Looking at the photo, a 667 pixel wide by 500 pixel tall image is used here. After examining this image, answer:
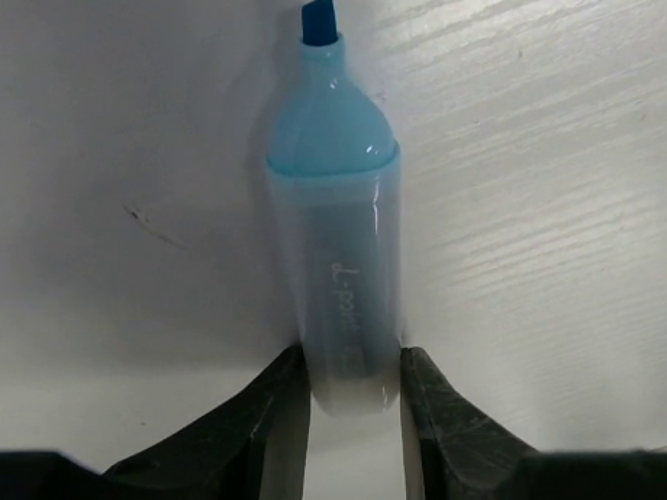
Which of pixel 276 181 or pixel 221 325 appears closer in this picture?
pixel 276 181

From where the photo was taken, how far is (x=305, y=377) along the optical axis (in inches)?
5.07

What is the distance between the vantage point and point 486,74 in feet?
0.31

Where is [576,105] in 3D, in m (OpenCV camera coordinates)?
(0.044, -0.026, 0.101)

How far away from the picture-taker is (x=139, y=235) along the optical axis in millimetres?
108

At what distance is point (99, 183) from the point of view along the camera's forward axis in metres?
0.10

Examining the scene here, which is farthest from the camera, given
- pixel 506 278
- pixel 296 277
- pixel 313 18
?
pixel 506 278

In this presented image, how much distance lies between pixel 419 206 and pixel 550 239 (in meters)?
0.03

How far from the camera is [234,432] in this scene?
0.09 metres

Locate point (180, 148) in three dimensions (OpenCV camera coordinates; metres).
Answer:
(-0.025, -0.017, 0.098)

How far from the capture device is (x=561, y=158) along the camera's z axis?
0.356ft

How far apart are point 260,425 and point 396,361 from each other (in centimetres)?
5.0

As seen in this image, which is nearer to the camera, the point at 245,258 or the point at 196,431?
the point at 196,431

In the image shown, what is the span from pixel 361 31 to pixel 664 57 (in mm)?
54

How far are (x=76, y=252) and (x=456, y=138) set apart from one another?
73mm

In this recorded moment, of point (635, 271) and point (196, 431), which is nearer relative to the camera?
point (196, 431)

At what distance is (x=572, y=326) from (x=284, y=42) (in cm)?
10.4

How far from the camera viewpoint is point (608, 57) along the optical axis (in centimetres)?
9.6

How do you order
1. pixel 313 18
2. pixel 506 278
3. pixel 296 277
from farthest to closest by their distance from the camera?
pixel 506 278 → pixel 296 277 → pixel 313 18

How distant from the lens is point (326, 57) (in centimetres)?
8.9

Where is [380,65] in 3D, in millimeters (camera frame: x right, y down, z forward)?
(8, -29, 92)

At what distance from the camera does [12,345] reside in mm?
123
